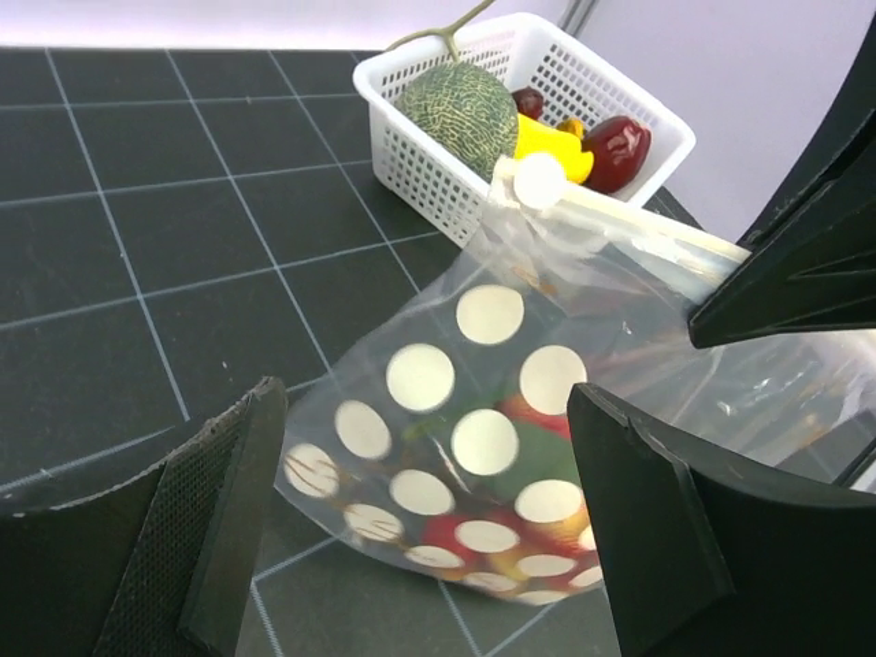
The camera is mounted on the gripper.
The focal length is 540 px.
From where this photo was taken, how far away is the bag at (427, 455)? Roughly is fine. ~24 cm
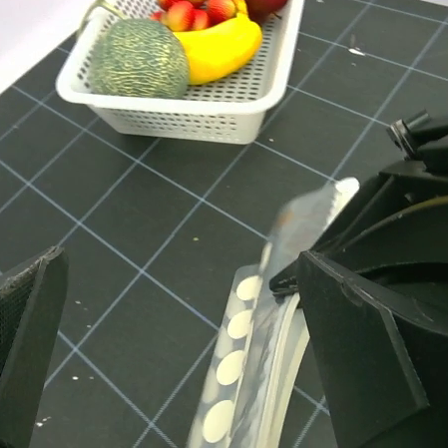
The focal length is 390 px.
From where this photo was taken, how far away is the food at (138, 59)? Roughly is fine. ~42 cm
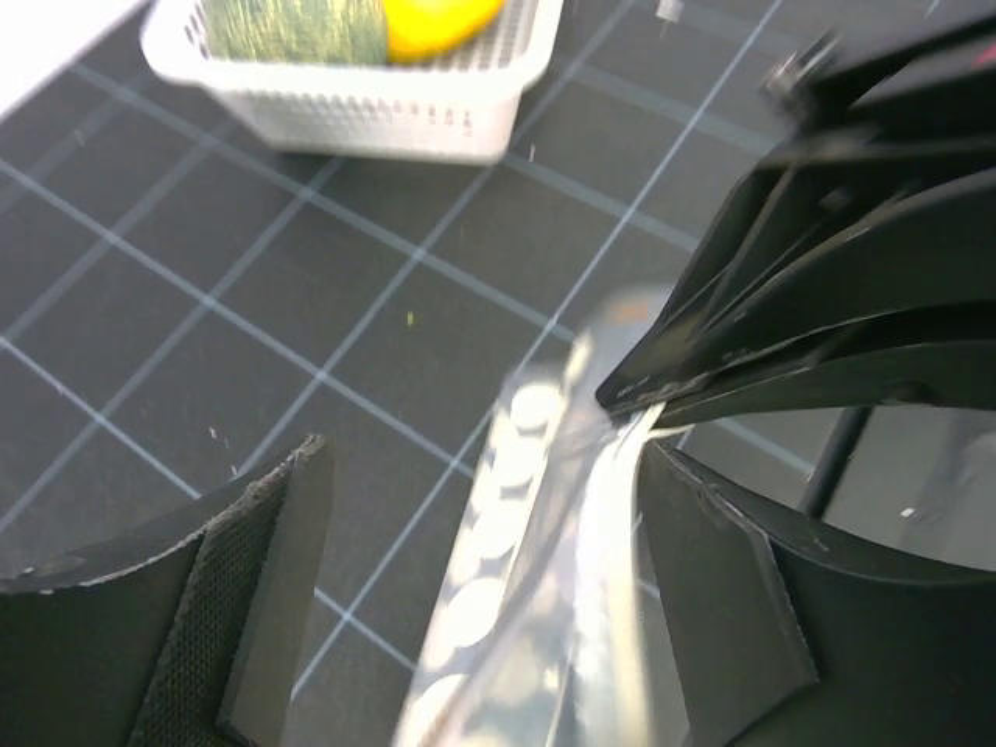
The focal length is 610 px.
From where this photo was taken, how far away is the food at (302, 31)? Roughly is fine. ~37 cm
